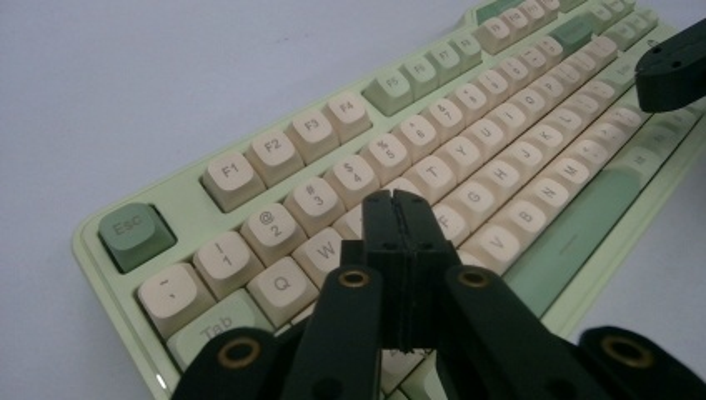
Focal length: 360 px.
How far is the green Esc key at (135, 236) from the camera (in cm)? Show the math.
Physical size ≈ 1.9 cm
Opposite edges: (119, 209), (149, 257)
Apparent size = √((149 − 119)² + (257 − 209)²) = 57 px
Distance from the camera = focal length × physical size / apparent size = 360 × 1.9 / 57 = 12.0 cm
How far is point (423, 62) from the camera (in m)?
0.180
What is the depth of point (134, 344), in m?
0.109
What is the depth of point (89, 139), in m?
0.185
